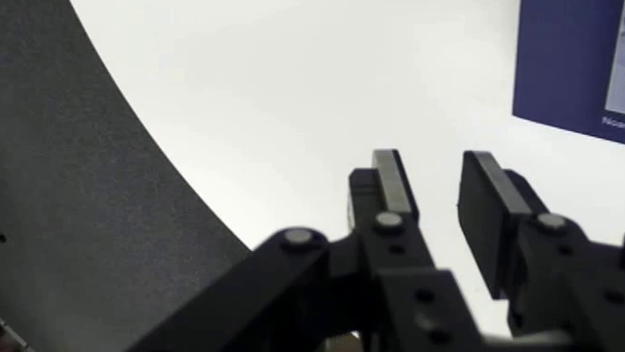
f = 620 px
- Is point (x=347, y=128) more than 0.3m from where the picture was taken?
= Yes
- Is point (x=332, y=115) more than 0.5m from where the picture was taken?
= Yes
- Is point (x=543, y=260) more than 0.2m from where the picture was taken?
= No
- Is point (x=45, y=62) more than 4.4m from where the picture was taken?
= No
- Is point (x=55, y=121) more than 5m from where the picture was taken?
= No
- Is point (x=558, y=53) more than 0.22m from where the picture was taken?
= Yes
